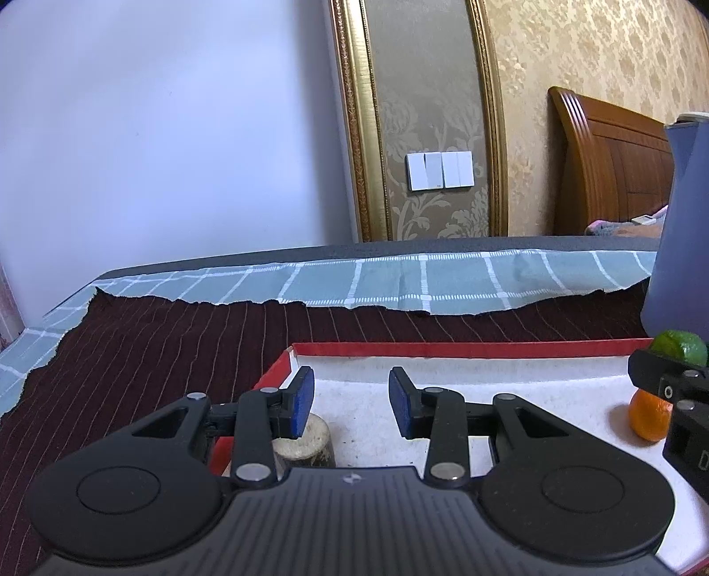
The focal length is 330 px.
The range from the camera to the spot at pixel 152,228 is 0.788 m.
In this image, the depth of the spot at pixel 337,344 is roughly 0.246 m.
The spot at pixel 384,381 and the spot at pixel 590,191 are 0.888 m apart.
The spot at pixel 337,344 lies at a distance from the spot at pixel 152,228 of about 0.796 m.
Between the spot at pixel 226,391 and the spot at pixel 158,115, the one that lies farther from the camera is the spot at pixel 158,115.
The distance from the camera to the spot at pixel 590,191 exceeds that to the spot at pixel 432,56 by 0.099 m.
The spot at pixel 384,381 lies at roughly 0.247 m from the camera.
